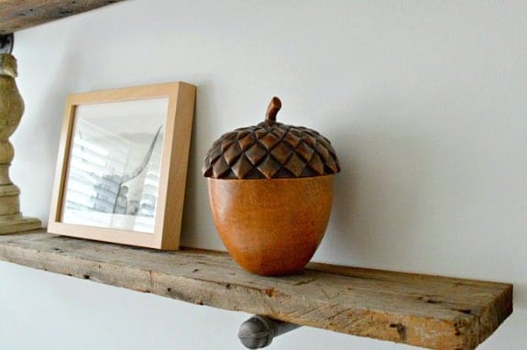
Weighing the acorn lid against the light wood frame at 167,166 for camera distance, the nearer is the acorn lid.
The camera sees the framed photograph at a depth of 119.2 centimeters.
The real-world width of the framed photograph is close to 21.3 centimeters.
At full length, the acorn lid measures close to 16.3 centimeters.
